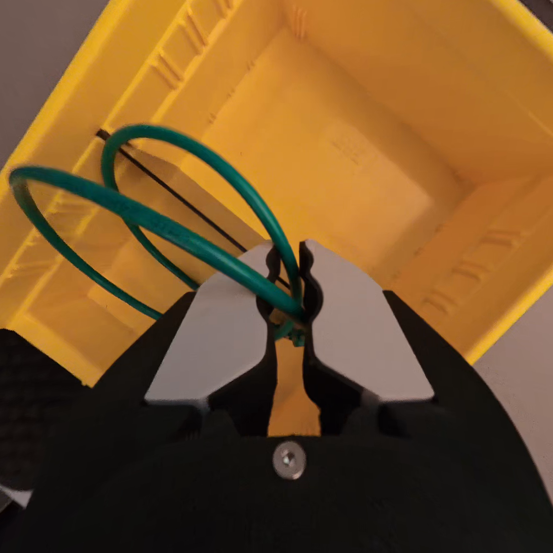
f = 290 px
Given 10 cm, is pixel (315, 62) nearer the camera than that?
No.

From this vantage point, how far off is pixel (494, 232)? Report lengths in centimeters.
Pixel (494, 232) sits 15.5 cm from the camera.

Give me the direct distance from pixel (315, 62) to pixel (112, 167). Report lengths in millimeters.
Going straight from pixel (315, 62) to pixel (112, 167) covers 157 mm.

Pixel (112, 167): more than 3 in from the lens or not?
Yes.

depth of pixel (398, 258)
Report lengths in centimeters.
The z-distance from the camera to pixel (398, 258) is 21.7 cm.

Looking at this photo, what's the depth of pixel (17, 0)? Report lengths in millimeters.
From the viewpoint of this photo, pixel (17, 0) is 210 mm away.

